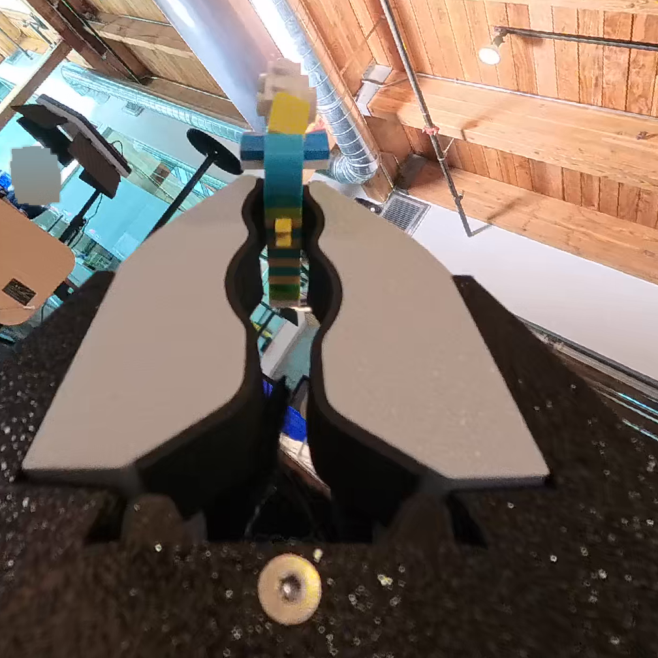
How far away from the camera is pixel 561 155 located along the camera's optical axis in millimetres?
3152

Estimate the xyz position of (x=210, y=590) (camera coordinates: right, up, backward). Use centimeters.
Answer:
(-1.2, -2.3, -5.5)

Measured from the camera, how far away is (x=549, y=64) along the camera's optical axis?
299.1 cm

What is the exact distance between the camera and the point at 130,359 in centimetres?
7.8

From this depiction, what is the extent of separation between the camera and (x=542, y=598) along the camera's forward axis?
0.189ft

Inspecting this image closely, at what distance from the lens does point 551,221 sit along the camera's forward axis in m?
4.32

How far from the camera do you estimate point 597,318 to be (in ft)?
13.46

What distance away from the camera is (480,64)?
130.18 inches

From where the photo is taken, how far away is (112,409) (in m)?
0.07

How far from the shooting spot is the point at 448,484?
0.07 m

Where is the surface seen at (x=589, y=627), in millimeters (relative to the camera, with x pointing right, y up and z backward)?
(23, -25, -56)
